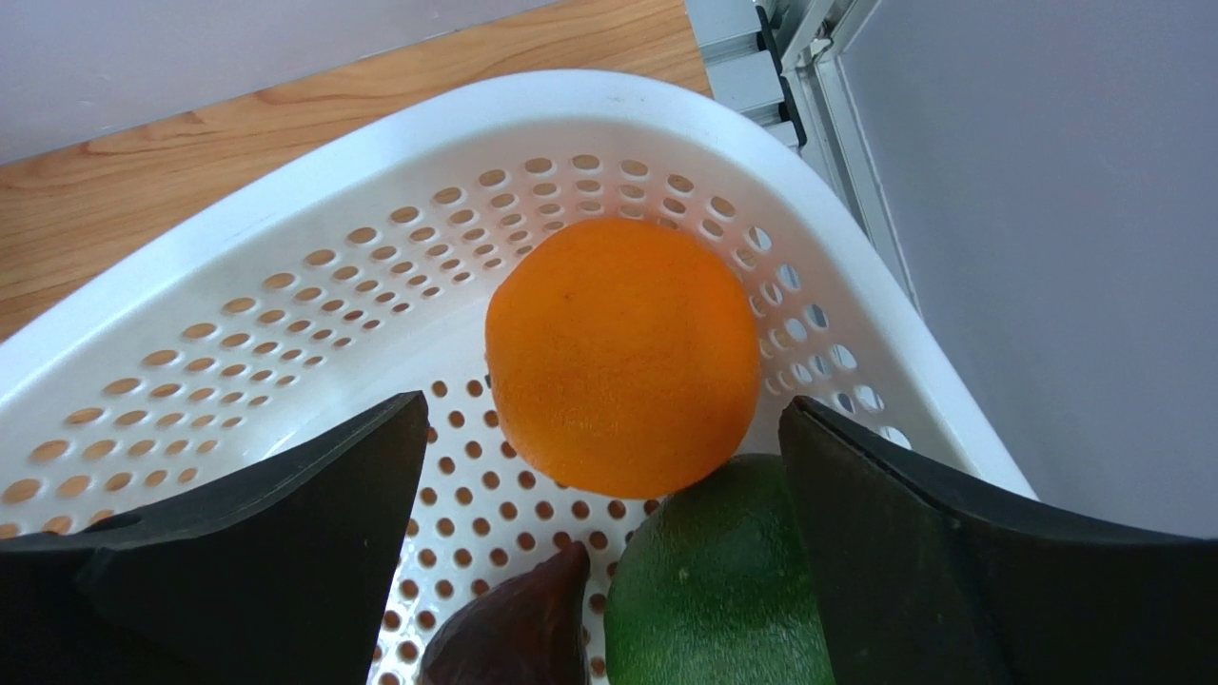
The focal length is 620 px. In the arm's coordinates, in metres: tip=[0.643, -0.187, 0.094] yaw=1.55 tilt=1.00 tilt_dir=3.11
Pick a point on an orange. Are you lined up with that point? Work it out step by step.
Orange: pixel (623, 358)
Going straight down, the gripper lands at: (598, 410)
Gap right in the picture ≈ 0.006 m
Gap up in the picture ≈ 0.012 m
Picture right, in the arm's axes = (cos(yaw), sin(yaw)) = (cos(1.55), sin(1.55)) = (0.021, 1.000)
Picture up, in the arm's axes = (-sin(yaw), cos(yaw)) = (-1.000, 0.021)
Move = gap right × picture right + gap up × picture up = 0.006 × (0.021, 1.000) + 0.012 × (-1.000, 0.021) = (-0.012, 0.006) m
Goal = tip + move = (0.643, -0.187) + (-0.012, 0.006) = (0.631, -0.181) m
Distance to move = √((-0.012)² + 0.006²) = 0.013 m
Lined up (within 0.02 m)? 0.013 < 0.02, so yes
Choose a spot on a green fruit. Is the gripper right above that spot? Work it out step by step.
Green fruit: pixel (712, 619)
Going straight down, the gripper lands at: (598, 410)
Gap right in the picture ≈ 0.026 m
Gap up in the picture ≈ -0.049 m
Picture right, in the arm's axes = (cos(yaw), sin(yaw)) = (cos(1.55), sin(1.55)) = (0.021, 1.000)
Picture up, in the arm's axes = (-sin(yaw), cos(yaw)) = (-1.000, 0.021)
Move = gap right × picture right + gap up × picture up = 0.026 × (0.021, 1.000) + (-0.049) × (-1.000, 0.021) = (0.050, 0.025) m
Goal = tip + move = (0.643, -0.187) + (0.050, 0.025) = (0.693, -0.162) m
Distance to move = √(0.050² + 0.025²) = 0.056 m
Lined up (within 0.02 m)? 0.056 ≥ 0.02, so no
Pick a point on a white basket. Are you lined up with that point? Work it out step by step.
White basket: pixel (298, 307)
Going straight down, the gripper lands at: (598, 410)
Gap right in the picture ≈ -0.080 m
Gap up in the picture ≈ 0.027 m
Picture right, in the arm's axes = (cos(yaw), sin(yaw)) = (cos(1.55), sin(1.55)) = (0.021, 1.000)
Picture up, in the arm's axes = (-sin(yaw), cos(yaw)) = (-1.000, 0.021)
Move = gap right × picture right + gap up × picture up = -0.080 × (0.021, 1.000) + 0.027 × (-1.000, 0.021) = (-0.029, -0.079) m
Goal = tip + move = (0.643, -0.187) + (-0.029, -0.079) = (0.614, -0.266) m
Distance to move = √((-0.029)² + (-0.079)²) = 0.084 m
Lined up (within 0.02 m)? 0.084 ≥ 0.02, so no
